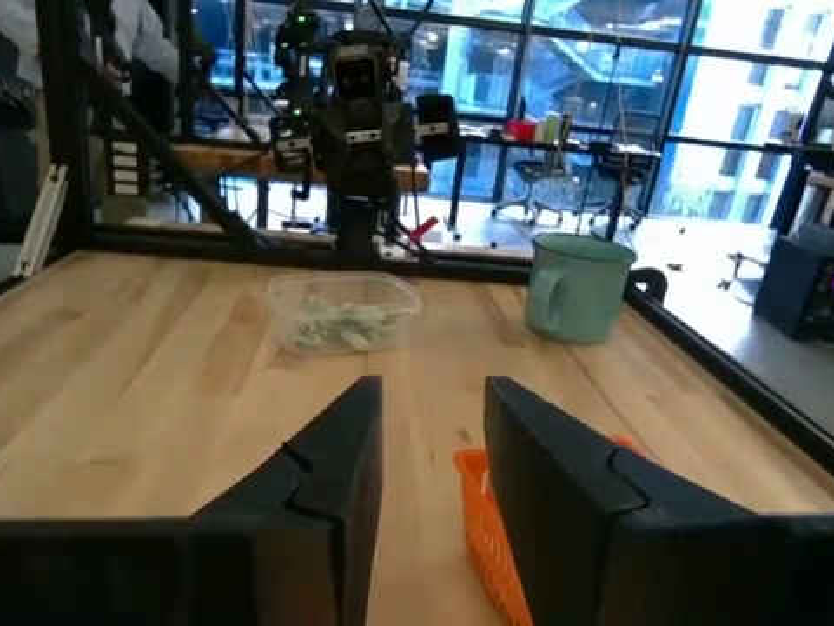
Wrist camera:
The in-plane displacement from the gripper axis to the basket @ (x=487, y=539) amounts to 0.036 meters right and 0.146 meters down.
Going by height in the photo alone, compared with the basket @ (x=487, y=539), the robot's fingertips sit higher.
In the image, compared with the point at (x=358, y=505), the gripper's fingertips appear higher.
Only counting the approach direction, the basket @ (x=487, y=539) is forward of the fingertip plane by 0.123 meters.
